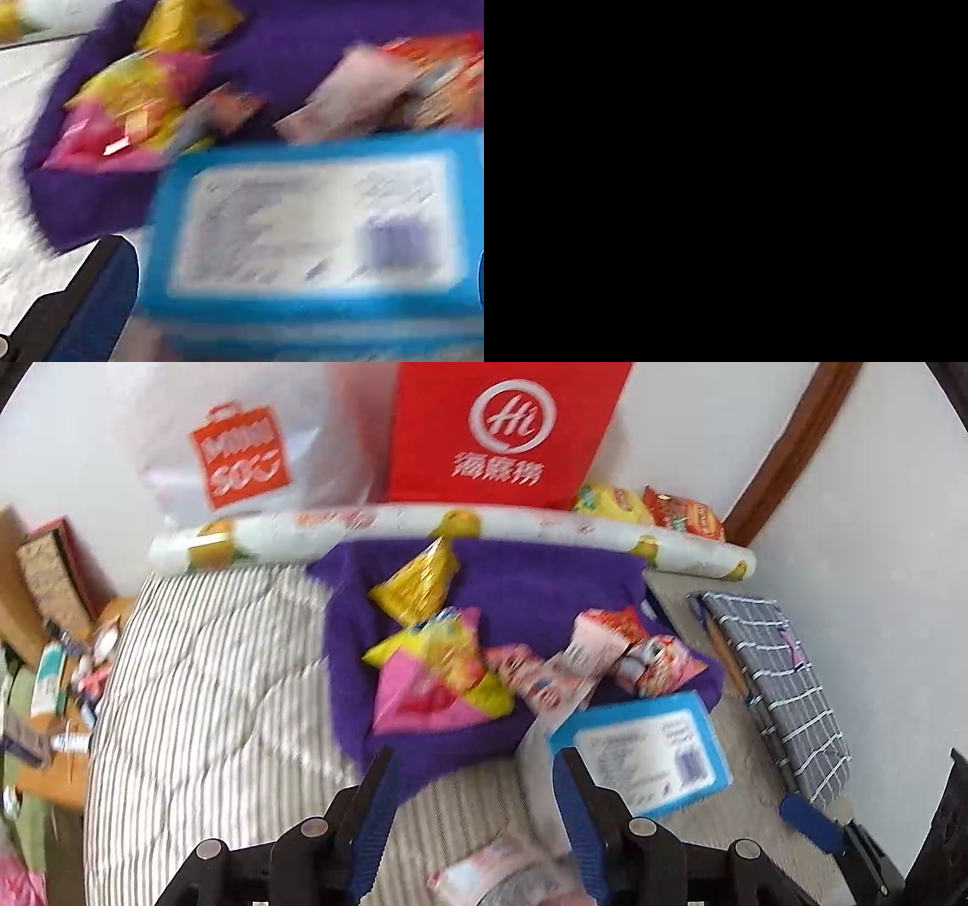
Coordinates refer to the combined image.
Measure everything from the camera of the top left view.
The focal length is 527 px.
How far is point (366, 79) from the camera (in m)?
0.311
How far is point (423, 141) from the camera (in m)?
0.231
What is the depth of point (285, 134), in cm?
31.5
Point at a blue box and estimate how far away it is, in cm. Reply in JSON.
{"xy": [329, 236], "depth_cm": 20.2}
